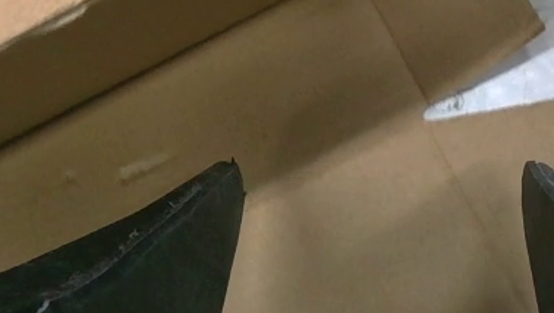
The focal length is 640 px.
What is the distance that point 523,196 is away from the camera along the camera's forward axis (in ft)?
0.45

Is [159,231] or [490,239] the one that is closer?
[159,231]

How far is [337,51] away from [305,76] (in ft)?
0.04

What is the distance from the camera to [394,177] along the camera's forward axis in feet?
0.56

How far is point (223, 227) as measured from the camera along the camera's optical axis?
0.14 meters

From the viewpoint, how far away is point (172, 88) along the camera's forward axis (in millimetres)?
190

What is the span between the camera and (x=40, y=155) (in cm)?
19.6

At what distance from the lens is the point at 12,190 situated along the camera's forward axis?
0.20 meters

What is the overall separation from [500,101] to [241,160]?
2.89 inches

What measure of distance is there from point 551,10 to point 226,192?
10.2cm

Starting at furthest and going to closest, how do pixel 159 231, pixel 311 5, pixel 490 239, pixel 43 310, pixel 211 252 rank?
1. pixel 311 5
2. pixel 490 239
3. pixel 211 252
4. pixel 159 231
5. pixel 43 310

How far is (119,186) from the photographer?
0.19 metres

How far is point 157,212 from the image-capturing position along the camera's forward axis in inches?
4.64

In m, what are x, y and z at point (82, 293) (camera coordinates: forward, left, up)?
(0.084, 0.023, -0.016)

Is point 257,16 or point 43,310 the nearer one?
point 43,310

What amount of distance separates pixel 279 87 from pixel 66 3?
99mm

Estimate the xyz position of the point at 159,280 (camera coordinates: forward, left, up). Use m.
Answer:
(0.106, 0.017, -0.019)

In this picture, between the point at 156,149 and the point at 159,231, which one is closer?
the point at 159,231

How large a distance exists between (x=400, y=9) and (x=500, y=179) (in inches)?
2.16

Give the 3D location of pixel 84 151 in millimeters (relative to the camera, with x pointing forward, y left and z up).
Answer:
(194, 53, 2)

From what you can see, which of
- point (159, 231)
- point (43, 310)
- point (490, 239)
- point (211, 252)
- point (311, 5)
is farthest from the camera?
point (311, 5)

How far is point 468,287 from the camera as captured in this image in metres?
0.16
